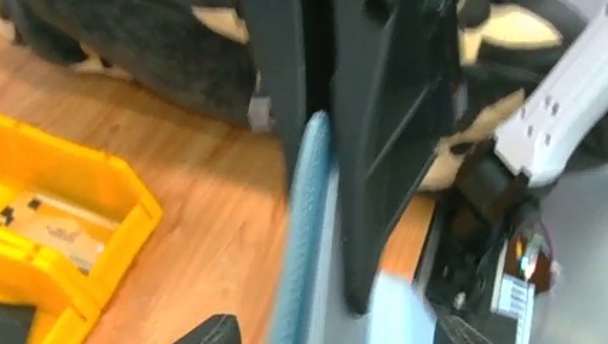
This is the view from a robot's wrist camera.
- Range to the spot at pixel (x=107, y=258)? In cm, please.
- 53.9cm
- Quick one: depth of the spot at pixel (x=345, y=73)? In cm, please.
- 16.8cm
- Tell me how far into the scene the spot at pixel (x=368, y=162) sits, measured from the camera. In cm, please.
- 16.9cm
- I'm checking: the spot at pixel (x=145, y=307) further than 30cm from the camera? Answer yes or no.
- yes
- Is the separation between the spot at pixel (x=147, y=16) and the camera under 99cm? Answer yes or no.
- yes
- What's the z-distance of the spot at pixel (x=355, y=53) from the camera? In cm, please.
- 16.8cm
